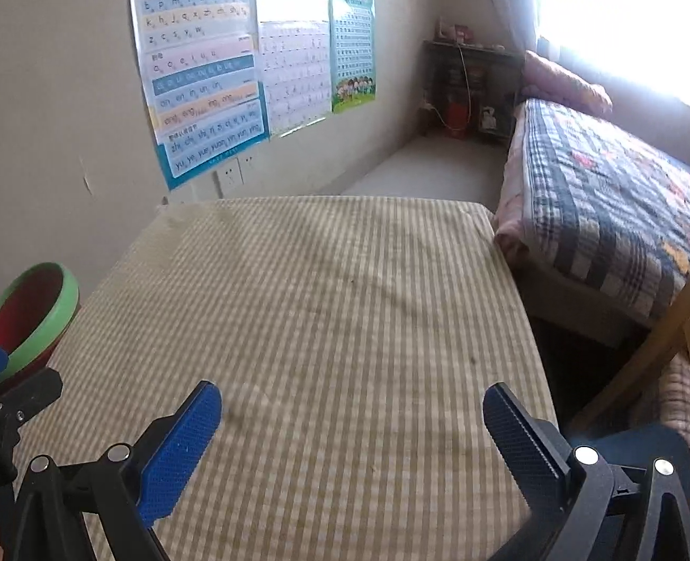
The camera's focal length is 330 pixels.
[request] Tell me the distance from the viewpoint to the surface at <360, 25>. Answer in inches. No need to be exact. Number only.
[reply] 44
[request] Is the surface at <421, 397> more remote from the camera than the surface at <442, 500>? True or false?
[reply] True
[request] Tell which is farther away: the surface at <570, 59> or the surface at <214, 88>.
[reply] surface at <570, 59>
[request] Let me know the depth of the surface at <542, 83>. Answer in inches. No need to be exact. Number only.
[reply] 57
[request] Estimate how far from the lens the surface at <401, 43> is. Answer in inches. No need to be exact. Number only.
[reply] 58
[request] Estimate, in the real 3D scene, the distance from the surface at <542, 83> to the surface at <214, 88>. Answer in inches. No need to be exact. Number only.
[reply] 72
